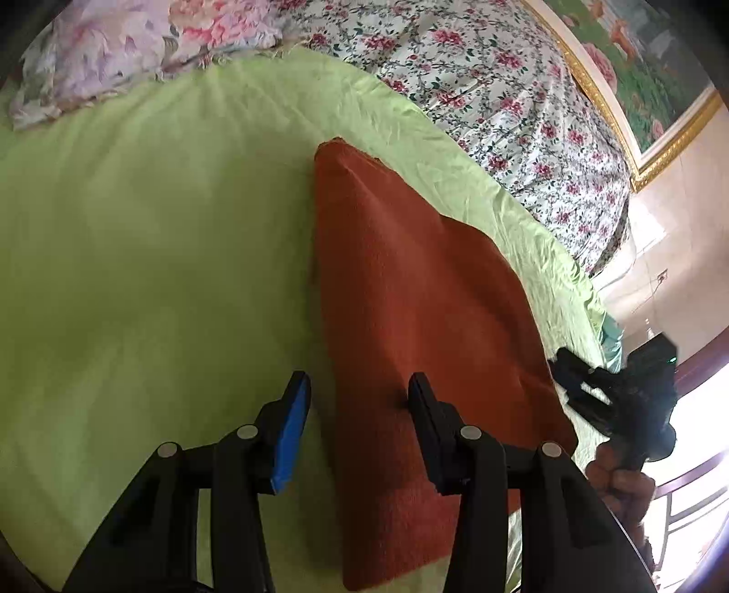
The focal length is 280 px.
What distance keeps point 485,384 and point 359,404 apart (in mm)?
109

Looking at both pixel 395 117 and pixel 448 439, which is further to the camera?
pixel 395 117

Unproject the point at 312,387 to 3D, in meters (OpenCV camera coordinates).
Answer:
(-0.026, 0.043, 0.148)

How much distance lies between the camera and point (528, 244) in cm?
53.4

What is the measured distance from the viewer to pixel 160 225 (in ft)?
0.430

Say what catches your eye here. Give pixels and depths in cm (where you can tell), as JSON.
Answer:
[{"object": "light green sheet", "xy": [159, 251], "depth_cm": 12.6}, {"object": "pink floral pillow", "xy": [114, 49]}, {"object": "floral quilt", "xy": [479, 91], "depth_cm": 36.5}, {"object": "rust-red knitted garment", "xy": [410, 297], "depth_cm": 17.4}]

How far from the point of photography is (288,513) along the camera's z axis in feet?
0.353

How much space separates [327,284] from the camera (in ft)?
0.522

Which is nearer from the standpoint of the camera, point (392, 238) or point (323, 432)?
point (323, 432)

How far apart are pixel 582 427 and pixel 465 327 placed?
1.272ft

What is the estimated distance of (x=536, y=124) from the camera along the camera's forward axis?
38.5cm

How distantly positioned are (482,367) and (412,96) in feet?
1.593

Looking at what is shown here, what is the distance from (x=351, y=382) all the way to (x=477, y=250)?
0.654 ft

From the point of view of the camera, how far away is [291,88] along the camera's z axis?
272 mm

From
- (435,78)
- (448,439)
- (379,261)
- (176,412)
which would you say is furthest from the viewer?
(435,78)

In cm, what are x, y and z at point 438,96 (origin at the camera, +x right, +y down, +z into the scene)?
(14.3, -38.6, 39.0)

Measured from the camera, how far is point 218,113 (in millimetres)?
197

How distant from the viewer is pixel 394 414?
0.395 ft
